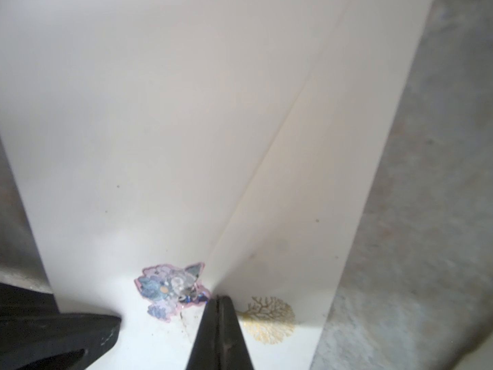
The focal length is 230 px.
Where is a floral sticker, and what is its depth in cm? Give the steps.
Pixel: (171, 289)
Opposite edges: (164, 263), (184, 307)
Span in the image = √((184 − 164)² + (307 − 263)²) = 48 px
Actual span ≈ 2.1 cm
Distance from the camera = focal length × actual span / span in the image = 230 × 2.1 / 48 = 10.1 cm
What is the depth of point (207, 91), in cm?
6.6
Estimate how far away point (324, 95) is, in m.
0.061
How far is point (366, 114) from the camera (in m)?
0.061
